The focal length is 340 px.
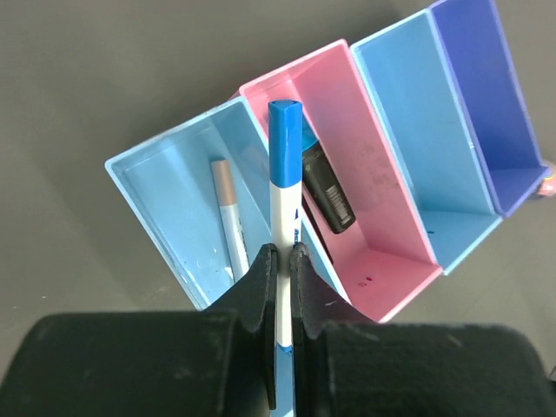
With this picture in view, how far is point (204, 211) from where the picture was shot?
0.774 ft

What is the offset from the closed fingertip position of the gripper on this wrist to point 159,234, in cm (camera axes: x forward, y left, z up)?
(7.3, 8.2, 0.2)

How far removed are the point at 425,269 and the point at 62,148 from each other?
24.9 centimetres

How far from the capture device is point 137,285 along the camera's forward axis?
222 millimetres

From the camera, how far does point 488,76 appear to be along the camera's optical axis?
0.932ft

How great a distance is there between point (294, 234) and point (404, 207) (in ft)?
0.400

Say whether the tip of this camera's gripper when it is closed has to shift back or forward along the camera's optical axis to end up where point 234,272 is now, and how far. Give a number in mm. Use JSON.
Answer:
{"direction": "forward", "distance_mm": 95}

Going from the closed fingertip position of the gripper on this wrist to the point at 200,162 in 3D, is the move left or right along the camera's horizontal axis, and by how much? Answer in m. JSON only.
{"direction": "left", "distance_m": 0.057}

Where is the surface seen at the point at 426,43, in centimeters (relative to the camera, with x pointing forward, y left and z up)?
(23.4, -10.0, 11.5)

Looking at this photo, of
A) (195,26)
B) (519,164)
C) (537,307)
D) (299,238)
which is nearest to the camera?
(299,238)

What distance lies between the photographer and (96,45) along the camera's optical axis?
206 millimetres

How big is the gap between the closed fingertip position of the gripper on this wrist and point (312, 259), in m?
0.061

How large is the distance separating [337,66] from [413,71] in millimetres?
80

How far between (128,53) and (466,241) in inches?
10.63

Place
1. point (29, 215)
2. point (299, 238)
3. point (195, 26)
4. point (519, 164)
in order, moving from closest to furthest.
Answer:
point (299, 238)
point (29, 215)
point (195, 26)
point (519, 164)

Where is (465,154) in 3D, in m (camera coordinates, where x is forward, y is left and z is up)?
(0.256, -0.139, 0.042)

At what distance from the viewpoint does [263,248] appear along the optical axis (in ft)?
0.455

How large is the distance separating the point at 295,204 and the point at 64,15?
187 millimetres

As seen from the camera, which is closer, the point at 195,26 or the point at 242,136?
the point at 242,136

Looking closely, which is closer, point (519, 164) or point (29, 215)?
point (29, 215)

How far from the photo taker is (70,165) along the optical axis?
0.203m

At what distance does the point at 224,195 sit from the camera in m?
0.232

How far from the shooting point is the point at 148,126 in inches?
8.70

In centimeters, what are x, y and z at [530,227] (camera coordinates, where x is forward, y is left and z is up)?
(40.9, -30.2, -2.2)

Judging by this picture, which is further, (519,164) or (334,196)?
(519,164)

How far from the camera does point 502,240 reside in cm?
38.7

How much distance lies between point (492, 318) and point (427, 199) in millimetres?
187
